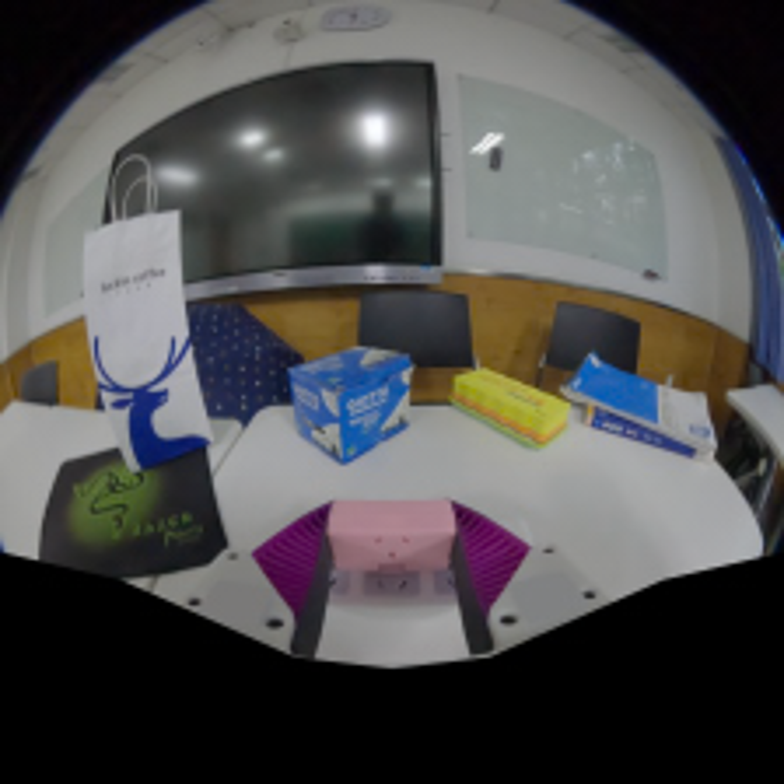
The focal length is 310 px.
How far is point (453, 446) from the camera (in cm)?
35.2
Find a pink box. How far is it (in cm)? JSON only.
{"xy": [390, 544], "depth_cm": 13.0}
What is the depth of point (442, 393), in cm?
154.0
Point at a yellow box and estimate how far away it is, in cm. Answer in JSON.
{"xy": [512, 407], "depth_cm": 35.7}
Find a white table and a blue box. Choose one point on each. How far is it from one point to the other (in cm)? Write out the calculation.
White table: at (596, 474), depth ≈ 28.3 cm
Blue box: at (348, 404), depth ≈ 29.7 cm
Gap in the image plane ≈ 28.9 cm
Depth gap = 29.7 - 28.3 = 1.4 cm
Straight-line distance = √(gap in the image plane² + depth gap²) = √(28.9² + 1.4²) = 28.9 cm
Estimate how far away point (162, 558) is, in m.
0.167
